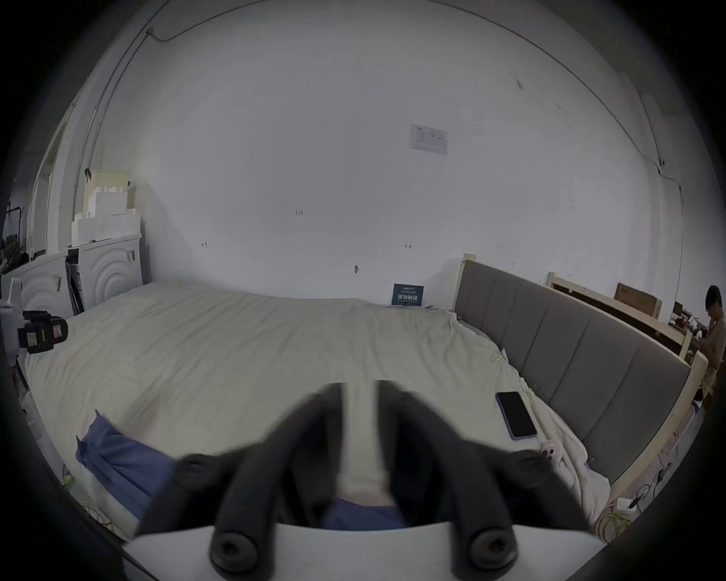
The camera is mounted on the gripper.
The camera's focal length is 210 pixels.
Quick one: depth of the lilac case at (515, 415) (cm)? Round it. Maybe 40 cm.
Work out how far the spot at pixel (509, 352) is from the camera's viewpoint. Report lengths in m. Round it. Maybe 0.62 m.
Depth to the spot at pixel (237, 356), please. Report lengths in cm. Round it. About 56 cm from the camera.
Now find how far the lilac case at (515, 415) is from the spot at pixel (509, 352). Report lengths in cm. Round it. roughly 27 cm
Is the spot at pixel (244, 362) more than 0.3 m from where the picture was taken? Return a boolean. true
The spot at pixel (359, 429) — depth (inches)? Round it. Looks like 16 in.
